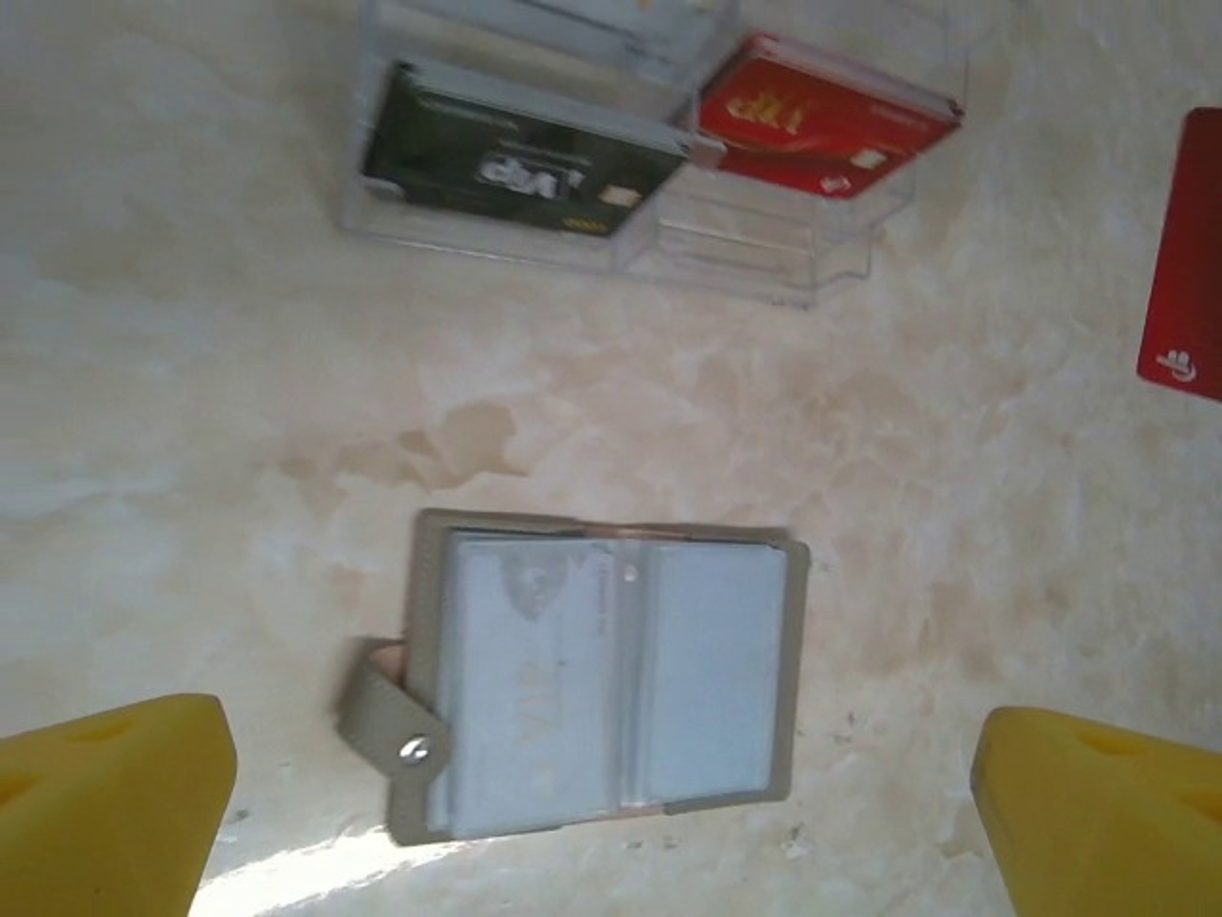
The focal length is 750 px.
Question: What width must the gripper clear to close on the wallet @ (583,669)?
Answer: About 10.2 centimetres

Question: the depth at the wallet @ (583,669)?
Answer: About 25.8 centimetres

